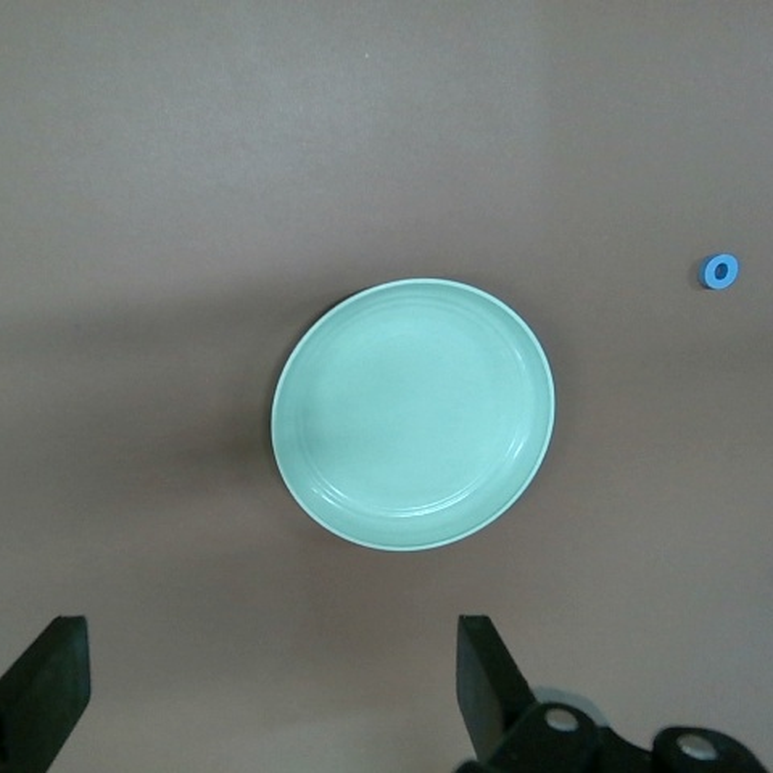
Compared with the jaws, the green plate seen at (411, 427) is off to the right.
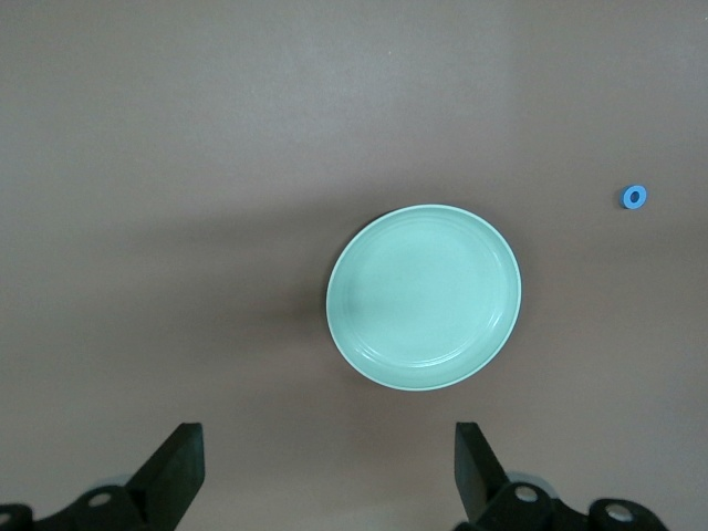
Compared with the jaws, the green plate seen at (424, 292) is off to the right.
